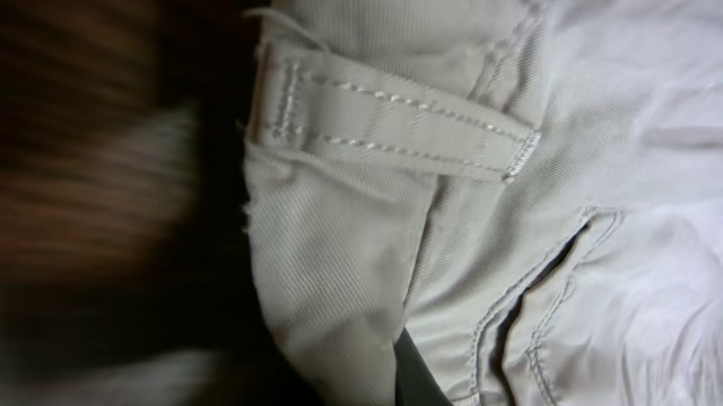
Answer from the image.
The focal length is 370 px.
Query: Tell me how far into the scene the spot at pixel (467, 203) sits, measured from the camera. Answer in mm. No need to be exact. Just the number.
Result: 119
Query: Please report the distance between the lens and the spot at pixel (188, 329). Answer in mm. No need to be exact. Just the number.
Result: 87
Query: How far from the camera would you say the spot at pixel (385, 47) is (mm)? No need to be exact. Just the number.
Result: 88
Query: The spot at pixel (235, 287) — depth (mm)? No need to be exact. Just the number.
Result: 89
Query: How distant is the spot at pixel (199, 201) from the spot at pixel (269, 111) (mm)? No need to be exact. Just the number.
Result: 25
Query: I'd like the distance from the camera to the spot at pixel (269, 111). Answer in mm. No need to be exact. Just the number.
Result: 75
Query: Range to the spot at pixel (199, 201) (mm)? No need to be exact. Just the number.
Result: 79
